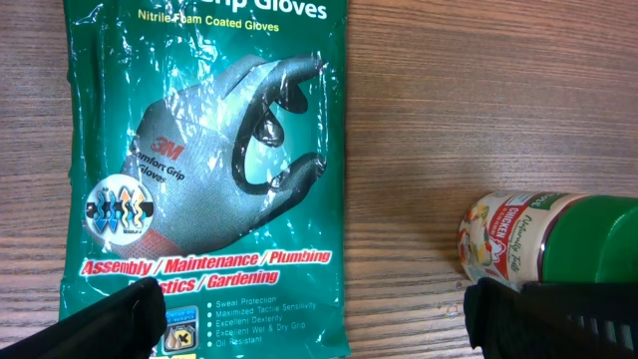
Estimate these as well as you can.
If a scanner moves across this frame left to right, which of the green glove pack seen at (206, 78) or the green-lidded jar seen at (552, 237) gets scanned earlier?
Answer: the green glove pack
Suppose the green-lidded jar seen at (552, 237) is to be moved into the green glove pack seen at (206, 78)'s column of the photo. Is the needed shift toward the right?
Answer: no
